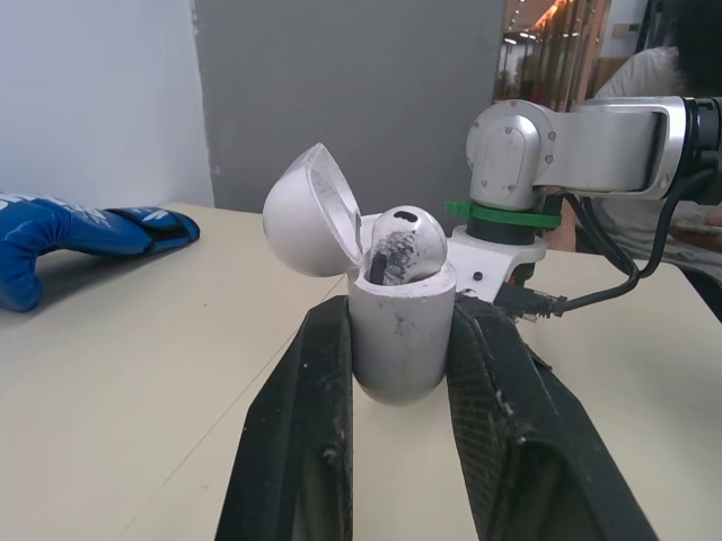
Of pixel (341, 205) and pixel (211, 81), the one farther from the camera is pixel (211, 81).
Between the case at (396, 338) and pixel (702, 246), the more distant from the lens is pixel (702, 246).
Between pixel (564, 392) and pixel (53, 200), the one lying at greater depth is pixel (53, 200).
